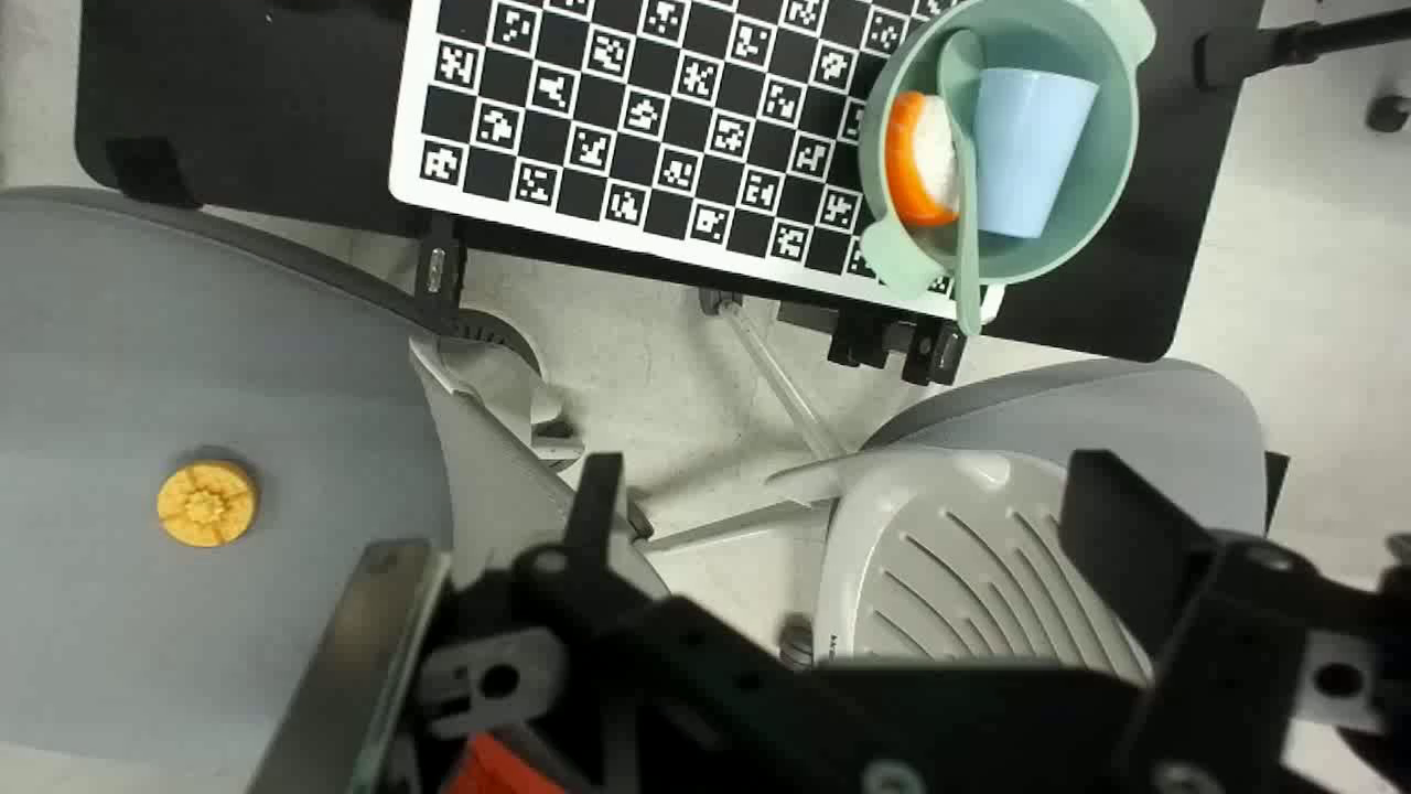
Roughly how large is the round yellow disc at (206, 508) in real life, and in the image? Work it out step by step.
Real size ≈ 7.3 cm
Endpoints: (206, 461), (206, 546)
Size in the image = 546 − 461 = 85 px
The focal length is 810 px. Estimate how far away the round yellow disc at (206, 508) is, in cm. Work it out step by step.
Depth = focal length × real size / size in the image = 810 × 7.3 / 85 = 69.6 cm
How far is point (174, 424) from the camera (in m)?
0.679
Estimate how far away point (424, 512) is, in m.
0.743
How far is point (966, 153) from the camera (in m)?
0.401
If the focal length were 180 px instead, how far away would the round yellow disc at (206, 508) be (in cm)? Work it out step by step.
Depth = focal length × real size / size in the image = 180 × 7.3 / 85 = 15.5 cm
